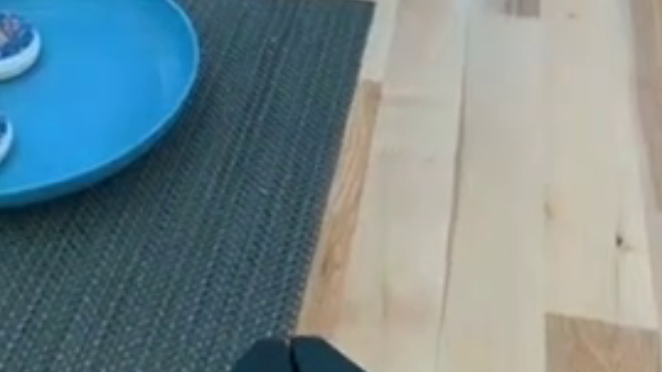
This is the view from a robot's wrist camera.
Prompt: Please report the distance between the lens and the surface at (x=382, y=319). A rough figure will do. Don't use digits.
Response: Thirty-five centimetres.

Prompt: the surface at (x=530, y=114) or the surface at (x=291, y=257) nearer to camera
Response: The surface at (x=291, y=257).

Prompt: how far is it the surface at (x=530, y=114) to the surface at (x=382, y=319)
A rough figure will do. Don't use digits.
Response: Sixteen centimetres.

Prompt: So how far away from us is the surface at (x=626, y=355) in this picture? A rough figure will do. Don't use digits.
Response: Thirty-five centimetres.

Prompt: Let me know the depth of the surface at (x=55, y=65). A rough figure will do. Don't use digits.
Response: Forty-five centimetres.

Prompt: Now find how far the surface at (x=55, y=65) is from the surface at (x=232, y=75). A rough figure will do. Don't use digits.
Response: Ten centimetres.

Prompt: At what distance from the camera does the surface at (x=232, y=75) appear? A rough figure will do. Don't use digits.
Response: Forty-six centimetres.

Prompt: How far from the camera would you say the surface at (x=429, y=136) is? A rough figure will do. Don't use digits.
Response: Forty-four centimetres.

